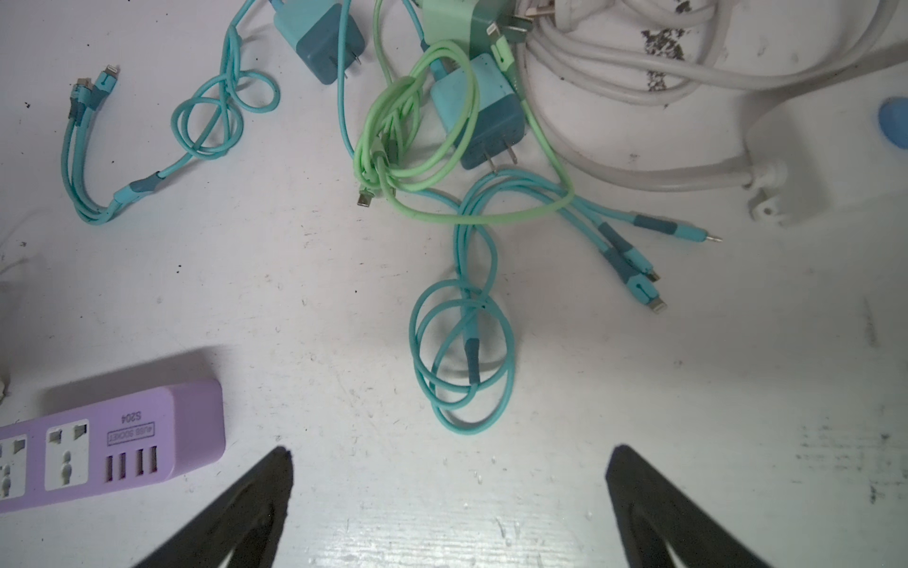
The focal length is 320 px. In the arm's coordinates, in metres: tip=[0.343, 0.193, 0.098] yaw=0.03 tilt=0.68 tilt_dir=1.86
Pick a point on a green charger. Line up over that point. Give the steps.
Green charger: pixel (452, 19)
Going straight down, the gripper lands at: (481, 406)
Gap right in the picture ≈ -0.007 m
Gap up in the picture ≈ 0.198 m
Picture right, in the arm's axes = (cos(yaw), sin(yaw)) = (cos(0.03), sin(0.03)) = (1.000, 0.030)
Picture up, in the arm's axes = (-sin(yaw), cos(yaw)) = (-0.030, 1.000)
Move = gap right × picture right + gap up × picture up = -0.007 × (1.000, 0.030) + 0.198 × (-0.030, 1.000) = (-0.013, 0.198) m
New position = tip + move = (0.343, 0.193) + (-0.013, 0.198) = (0.330, 0.391) m
Length of the move = √((-0.013)² + 0.198²) = 0.198 m
Lined up before moving (within 0.02 m)? 0.198 ≥ 0.02, so no
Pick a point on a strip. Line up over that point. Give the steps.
Strip: pixel (112, 439)
Going straight down, the gripper lands at: (481, 406)
Gap right in the picture ≈ -0.214 m
Gap up in the picture ≈ -0.020 m
Picture right, in the arm's axes = (cos(yaw), sin(yaw)) = (cos(0.03), sin(0.03)) = (1.000, 0.030)
Picture up, in the arm's axes = (-sin(yaw), cos(yaw)) = (-0.030, 1.000)
Move = gap right × picture right + gap up × picture up = -0.214 × (1.000, 0.030) + (-0.020) × (-0.030, 1.000) = (-0.213, -0.026) m
New position = tip + move = (0.343, 0.193) + (-0.213, -0.026) = (0.130, 0.167) m
Length of the move = √((-0.213)² + (-0.026)²) = 0.215 m
Lined up before moving (within 0.02 m)? 0.215 ≥ 0.02, so no
